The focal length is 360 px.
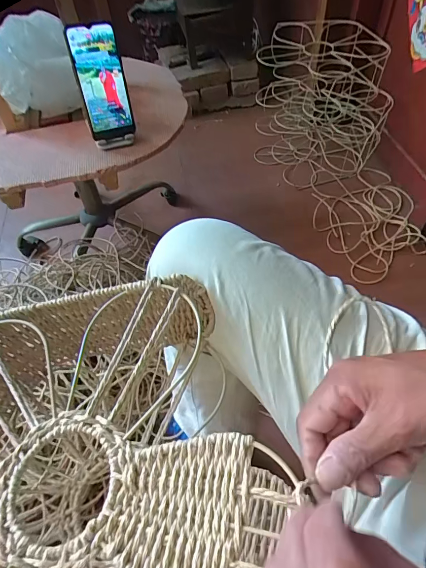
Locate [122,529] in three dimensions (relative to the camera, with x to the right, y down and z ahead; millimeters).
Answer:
(-62, 166, 242)

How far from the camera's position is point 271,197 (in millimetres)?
1163

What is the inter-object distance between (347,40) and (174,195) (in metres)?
0.667

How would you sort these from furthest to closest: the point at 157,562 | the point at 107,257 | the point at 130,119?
1. the point at 107,257
2. the point at 130,119
3. the point at 157,562

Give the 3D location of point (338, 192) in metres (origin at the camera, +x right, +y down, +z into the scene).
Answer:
(0.394, -0.287, 1.117)

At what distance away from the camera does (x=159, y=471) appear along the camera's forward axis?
0.847 feet

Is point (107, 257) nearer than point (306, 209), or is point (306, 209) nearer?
point (107, 257)

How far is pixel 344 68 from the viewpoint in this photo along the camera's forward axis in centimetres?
103.8

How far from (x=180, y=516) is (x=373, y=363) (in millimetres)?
172

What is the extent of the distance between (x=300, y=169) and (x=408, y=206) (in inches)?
13.30

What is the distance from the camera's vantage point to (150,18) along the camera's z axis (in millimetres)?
1312

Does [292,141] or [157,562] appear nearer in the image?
[157,562]

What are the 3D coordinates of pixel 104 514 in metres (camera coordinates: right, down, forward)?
(-0.075, 0.160, 0.248)

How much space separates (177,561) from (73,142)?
62.6cm

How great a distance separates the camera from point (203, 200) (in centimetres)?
121.2

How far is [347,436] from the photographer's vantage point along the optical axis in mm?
254

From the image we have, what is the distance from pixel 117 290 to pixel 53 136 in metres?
0.444

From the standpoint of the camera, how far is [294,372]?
1.124 ft

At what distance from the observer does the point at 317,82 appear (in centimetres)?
103.7

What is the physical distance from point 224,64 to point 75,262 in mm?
920

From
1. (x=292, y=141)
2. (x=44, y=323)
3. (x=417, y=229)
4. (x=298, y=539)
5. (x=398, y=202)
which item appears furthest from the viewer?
(x=292, y=141)

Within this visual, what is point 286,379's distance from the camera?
0.345 meters
